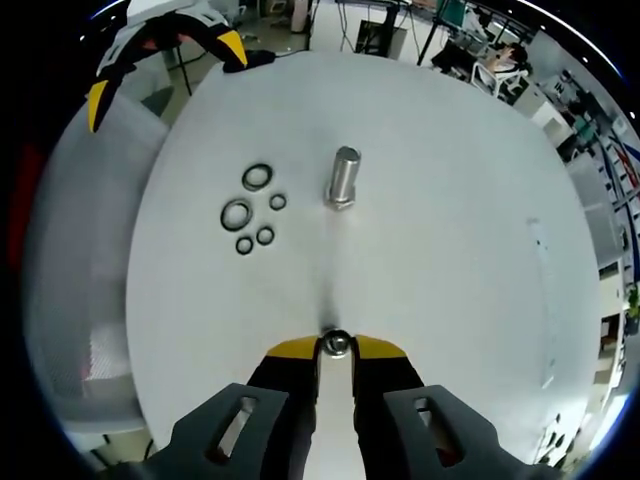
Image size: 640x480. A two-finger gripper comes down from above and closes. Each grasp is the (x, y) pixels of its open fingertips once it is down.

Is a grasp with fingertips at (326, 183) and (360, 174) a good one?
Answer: Yes

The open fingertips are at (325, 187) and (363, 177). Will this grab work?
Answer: Yes

